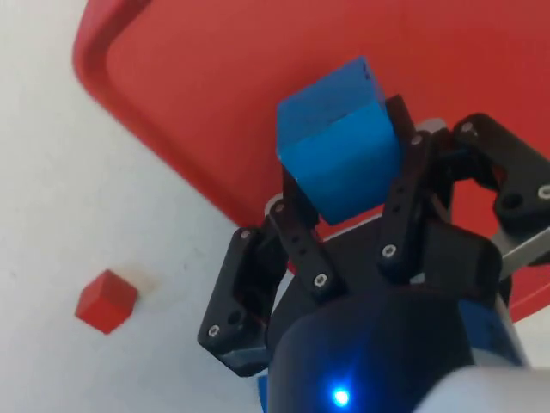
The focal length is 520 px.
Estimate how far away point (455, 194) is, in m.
0.377
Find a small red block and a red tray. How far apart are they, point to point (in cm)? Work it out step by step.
Small red block: at (107, 300), depth ≈ 37.3 cm
Red tray: at (195, 73), depth ≈ 31.1 cm
Gap in the image plane ≈ 16.1 cm
Depth gap = 37.3 − 31.1 = 6.2 cm
Distance = √(gap in the image plane² + depth gap²) = √(16.1² + 6.2²) = 17.3 cm
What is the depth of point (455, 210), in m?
0.386
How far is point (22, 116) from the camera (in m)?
0.319
